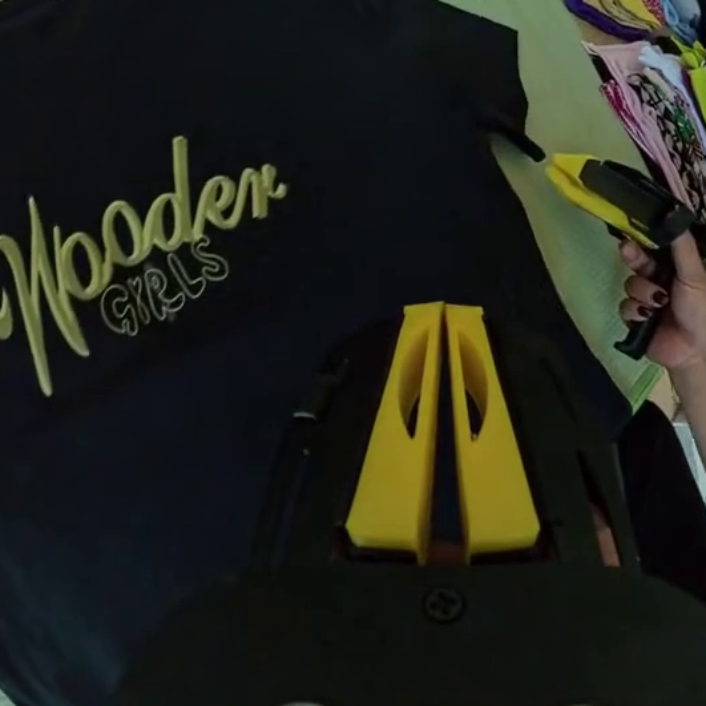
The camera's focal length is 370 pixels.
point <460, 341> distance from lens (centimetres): 10.4
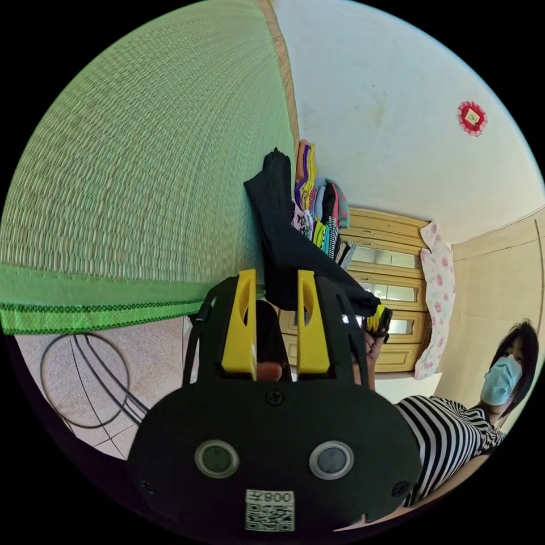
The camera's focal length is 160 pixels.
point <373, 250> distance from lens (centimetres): 170.1
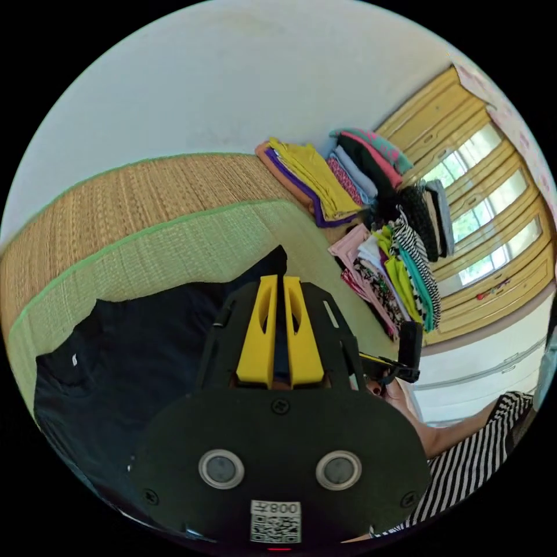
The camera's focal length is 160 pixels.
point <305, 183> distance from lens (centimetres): 55.1
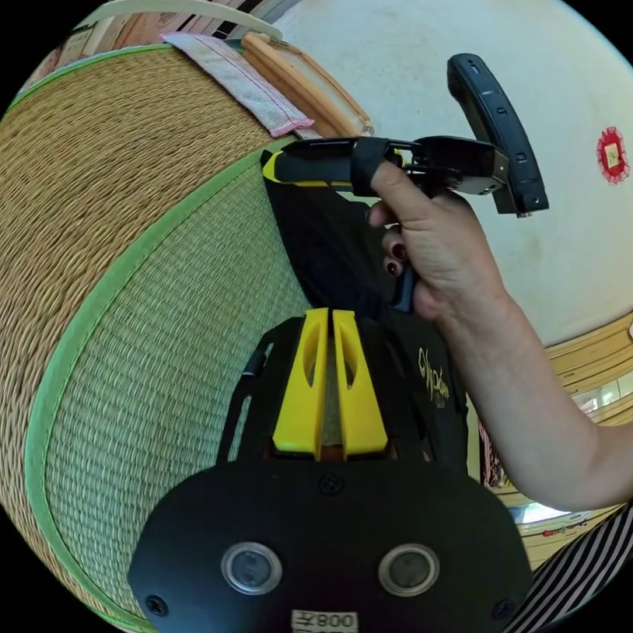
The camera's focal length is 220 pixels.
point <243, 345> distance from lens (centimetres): 15.0
